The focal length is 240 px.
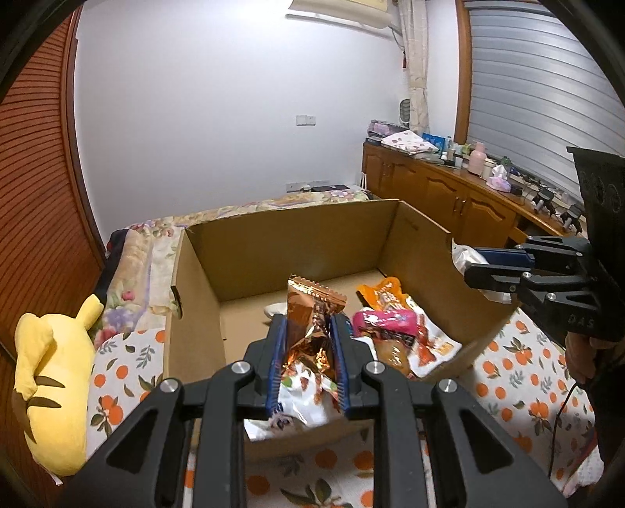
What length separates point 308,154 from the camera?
194.7 centimetres

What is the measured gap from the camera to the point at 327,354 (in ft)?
0.366

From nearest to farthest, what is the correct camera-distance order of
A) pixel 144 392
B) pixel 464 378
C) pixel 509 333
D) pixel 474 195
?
pixel 144 392 < pixel 464 378 < pixel 509 333 < pixel 474 195

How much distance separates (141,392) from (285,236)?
10.52 inches

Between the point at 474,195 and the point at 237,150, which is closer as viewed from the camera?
the point at 474,195

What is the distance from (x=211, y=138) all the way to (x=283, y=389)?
1879 mm

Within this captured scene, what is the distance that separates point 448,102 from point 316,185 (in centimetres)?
144.0

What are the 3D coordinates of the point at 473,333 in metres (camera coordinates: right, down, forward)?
(0.189, 0.086, 0.222)

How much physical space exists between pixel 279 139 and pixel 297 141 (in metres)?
0.159

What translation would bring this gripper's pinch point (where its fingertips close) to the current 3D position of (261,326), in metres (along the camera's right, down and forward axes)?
(-0.062, 0.050, 0.161)

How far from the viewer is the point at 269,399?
0.068 metres

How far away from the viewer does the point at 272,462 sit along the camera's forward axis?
0.516ft

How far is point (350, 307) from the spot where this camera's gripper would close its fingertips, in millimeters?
202

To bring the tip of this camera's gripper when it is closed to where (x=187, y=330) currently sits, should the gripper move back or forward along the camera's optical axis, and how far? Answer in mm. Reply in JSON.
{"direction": "forward", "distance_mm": 36}

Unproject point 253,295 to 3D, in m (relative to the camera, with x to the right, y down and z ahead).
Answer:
(-0.081, 0.051, 0.333)

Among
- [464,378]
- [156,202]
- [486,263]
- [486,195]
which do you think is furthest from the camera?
[156,202]

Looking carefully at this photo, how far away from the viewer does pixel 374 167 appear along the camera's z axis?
2.023 metres

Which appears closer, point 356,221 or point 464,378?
point 464,378

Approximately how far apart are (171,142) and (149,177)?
331mm

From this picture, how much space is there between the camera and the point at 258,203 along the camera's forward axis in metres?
1.274

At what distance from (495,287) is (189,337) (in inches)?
9.02

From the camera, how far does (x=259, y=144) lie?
5.729 ft

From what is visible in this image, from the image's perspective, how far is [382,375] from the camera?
0.238ft

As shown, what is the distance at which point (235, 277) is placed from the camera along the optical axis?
307mm

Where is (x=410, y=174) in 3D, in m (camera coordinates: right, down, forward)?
(0.750, -0.638, 1.625)

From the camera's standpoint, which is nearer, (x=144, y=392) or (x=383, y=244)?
(x=144, y=392)

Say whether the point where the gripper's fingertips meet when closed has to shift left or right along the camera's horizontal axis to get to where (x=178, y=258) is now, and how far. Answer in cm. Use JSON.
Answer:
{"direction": "left", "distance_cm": 12.2}
